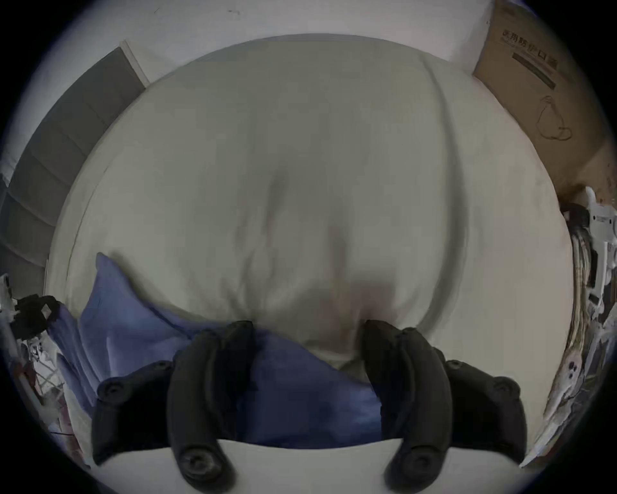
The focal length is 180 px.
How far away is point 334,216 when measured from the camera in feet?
0.346

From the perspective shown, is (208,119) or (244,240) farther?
(208,119)

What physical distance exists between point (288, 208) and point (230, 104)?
16.1 centimetres

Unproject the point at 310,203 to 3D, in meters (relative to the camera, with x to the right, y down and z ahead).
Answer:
(0.001, -0.026, 0.107)

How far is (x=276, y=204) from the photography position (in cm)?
10.7

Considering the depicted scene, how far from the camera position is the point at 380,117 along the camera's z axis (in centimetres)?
12.8

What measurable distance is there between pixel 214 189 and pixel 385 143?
0.430 feet

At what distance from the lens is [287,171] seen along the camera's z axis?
0.113 metres

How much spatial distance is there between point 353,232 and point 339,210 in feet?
0.052

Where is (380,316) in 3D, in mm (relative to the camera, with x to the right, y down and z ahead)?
(46, 44, 106)

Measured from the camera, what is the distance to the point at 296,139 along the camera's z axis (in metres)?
0.122

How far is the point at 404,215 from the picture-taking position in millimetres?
100

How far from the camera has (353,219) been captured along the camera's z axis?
104mm

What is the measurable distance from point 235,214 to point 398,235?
3.92 inches

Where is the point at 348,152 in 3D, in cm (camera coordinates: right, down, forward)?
(2.8, -6.7, 11.5)

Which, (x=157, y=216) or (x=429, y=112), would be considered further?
(x=429, y=112)

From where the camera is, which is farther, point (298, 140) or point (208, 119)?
point (208, 119)

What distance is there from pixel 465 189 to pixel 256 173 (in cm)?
15.9

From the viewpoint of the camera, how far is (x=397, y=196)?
4.08 inches

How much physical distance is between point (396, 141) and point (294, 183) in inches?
3.55

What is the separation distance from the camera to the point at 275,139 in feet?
0.405
